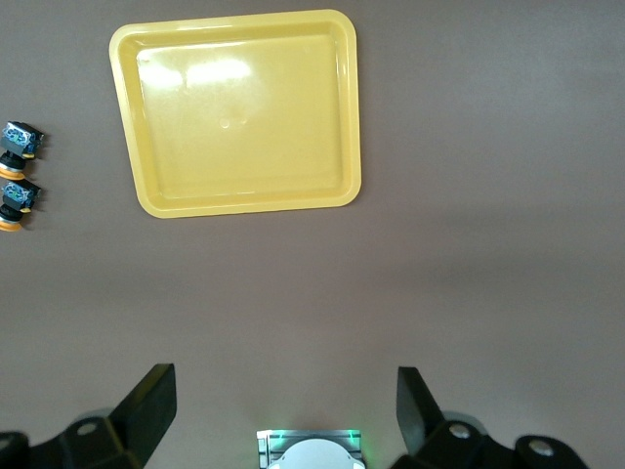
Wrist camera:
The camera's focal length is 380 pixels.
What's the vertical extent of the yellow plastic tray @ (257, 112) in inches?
1.0 inches.
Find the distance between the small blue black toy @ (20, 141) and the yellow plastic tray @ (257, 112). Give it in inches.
13.4 inches.
